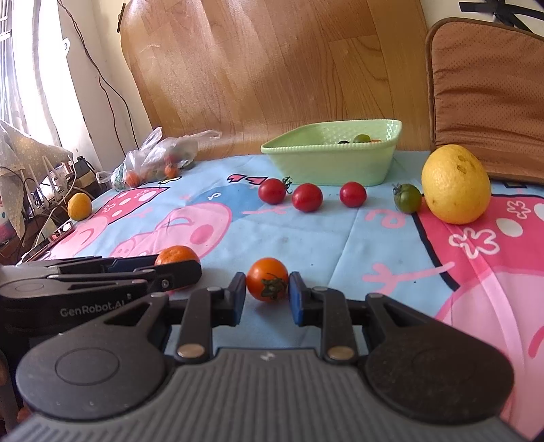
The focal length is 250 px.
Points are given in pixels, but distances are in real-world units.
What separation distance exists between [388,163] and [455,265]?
14.8cm

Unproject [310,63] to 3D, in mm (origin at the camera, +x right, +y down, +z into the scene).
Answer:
(81, -280, 392)

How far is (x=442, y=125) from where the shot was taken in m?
0.321

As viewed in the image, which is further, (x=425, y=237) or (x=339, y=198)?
(x=339, y=198)

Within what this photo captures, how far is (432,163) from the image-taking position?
0.537 ft

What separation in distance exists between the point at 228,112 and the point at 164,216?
32.3cm

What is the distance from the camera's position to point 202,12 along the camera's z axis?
409mm

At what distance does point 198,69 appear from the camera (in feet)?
1.678

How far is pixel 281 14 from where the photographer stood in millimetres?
346

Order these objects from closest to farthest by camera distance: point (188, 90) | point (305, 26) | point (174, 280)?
point (174, 280) → point (305, 26) → point (188, 90)

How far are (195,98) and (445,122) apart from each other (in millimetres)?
551

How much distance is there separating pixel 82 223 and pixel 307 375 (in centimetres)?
56.1

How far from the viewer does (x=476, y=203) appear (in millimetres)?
140

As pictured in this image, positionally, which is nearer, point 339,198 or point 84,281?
point 84,281

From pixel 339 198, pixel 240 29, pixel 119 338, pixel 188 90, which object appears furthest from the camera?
pixel 188 90

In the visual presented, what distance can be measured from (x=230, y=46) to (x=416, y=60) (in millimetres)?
362

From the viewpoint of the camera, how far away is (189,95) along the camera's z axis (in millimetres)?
571

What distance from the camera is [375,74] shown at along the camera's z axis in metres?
0.354

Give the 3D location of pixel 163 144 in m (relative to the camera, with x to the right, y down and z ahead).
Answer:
(-0.230, -0.166, 0.523)

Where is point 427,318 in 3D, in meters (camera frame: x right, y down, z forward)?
(0.051, 0.032, 0.063)

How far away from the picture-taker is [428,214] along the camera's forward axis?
0.625 ft

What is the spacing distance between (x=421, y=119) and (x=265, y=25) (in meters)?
0.330

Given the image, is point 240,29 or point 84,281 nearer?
point 84,281
